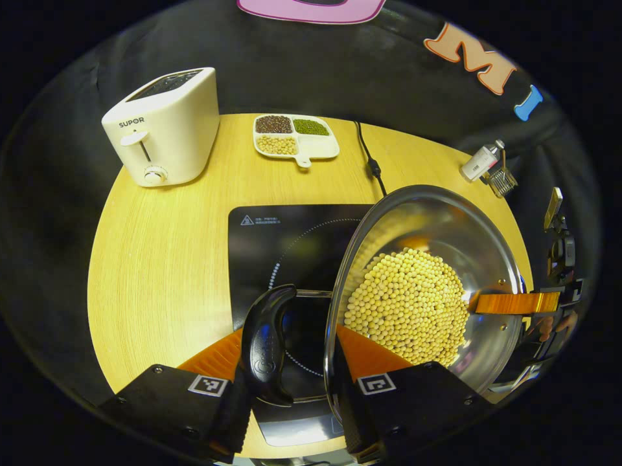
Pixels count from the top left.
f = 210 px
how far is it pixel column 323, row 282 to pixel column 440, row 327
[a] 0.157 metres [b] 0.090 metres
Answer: a
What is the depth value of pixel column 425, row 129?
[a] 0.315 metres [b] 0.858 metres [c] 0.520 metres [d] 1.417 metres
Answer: c
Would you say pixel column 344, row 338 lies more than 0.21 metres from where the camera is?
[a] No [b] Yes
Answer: a
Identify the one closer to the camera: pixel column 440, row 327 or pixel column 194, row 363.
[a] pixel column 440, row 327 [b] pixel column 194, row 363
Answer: b
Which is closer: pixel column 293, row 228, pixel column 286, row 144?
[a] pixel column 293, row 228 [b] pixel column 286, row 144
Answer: a
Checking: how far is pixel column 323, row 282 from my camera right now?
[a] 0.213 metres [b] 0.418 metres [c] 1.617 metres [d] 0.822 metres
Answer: a
